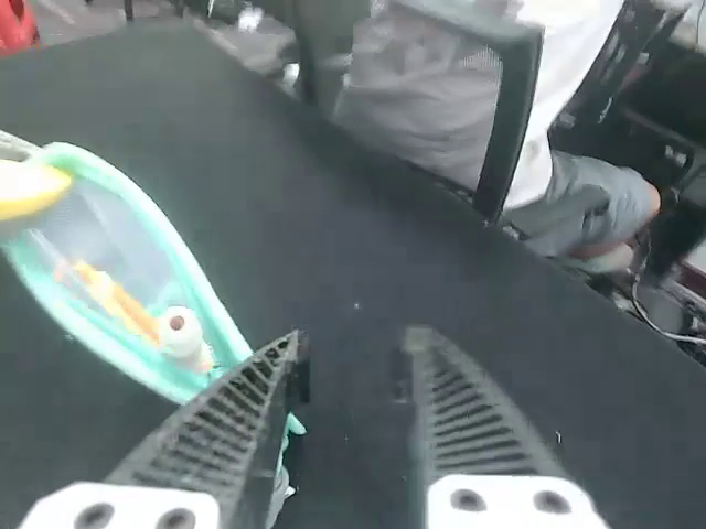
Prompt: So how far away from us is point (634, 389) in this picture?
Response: 39.2 centimeters

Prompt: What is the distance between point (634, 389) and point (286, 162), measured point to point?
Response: 35.6 centimeters

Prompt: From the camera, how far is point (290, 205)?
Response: 45.0 centimeters

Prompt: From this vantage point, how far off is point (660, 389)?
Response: 39.6 centimeters

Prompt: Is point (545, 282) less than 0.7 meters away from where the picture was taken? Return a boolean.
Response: true

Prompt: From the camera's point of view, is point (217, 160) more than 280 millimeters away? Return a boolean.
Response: true

